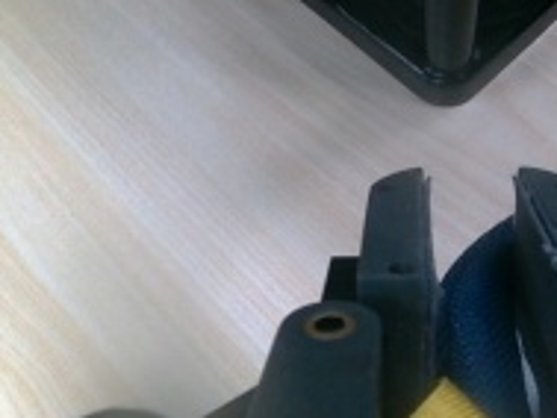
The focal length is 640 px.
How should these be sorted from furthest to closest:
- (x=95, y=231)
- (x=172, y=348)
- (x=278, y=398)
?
(x=95, y=231) > (x=172, y=348) > (x=278, y=398)

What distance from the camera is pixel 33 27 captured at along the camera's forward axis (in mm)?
255

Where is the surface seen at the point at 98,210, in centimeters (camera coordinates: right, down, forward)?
(-5.5, 0.0, 22.0)

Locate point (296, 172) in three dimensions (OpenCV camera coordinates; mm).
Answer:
(7, -12, 210)

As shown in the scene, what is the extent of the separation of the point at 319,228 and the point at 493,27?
0.09 metres

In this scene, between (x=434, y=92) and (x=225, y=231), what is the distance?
0.08 metres

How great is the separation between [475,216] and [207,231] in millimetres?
84

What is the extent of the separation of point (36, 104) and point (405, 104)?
12.8 cm

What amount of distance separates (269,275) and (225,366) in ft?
0.09

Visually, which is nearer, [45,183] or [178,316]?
[178,316]

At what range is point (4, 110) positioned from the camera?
0.24 m

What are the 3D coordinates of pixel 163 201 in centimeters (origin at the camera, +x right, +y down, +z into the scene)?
(-3.5, -0.3, 21.6)

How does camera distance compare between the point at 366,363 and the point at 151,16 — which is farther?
the point at 151,16

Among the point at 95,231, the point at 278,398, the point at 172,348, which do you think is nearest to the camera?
the point at 278,398

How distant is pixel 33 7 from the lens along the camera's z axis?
26.0 centimetres

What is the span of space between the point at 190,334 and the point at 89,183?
0.06 m

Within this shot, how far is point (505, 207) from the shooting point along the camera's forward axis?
0.621ft

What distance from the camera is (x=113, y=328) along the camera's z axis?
203 millimetres

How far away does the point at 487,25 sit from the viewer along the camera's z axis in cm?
20.4

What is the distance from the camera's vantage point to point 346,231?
7.80 inches

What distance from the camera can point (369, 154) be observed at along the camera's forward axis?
0.21 meters

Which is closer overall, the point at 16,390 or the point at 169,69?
the point at 16,390

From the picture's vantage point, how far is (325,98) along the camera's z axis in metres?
0.22
